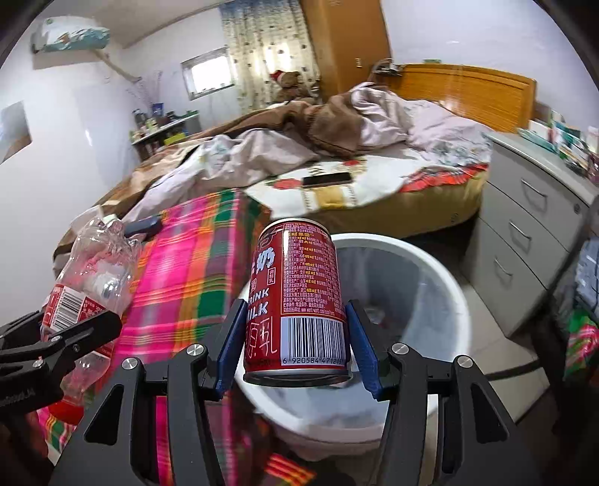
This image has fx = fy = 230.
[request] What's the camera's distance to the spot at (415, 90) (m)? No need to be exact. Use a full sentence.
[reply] The spot at (415, 90) lies at roughly 1.12 m from the camera.
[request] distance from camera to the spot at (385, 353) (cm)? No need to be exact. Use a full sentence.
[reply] The estimated depth of the spot at (385, 353) from the camera is 7 cm.
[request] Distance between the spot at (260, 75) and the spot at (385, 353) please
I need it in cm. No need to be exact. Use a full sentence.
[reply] From the spot at (260, 75) to the spot at (385, 353) it is 272 cm.
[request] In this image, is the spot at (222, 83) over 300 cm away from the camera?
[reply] No.
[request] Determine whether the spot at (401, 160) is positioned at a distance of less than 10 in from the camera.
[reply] No.
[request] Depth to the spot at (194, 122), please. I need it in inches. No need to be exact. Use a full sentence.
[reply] The distance from the camera to the spot at (194, 122) is 85 in.
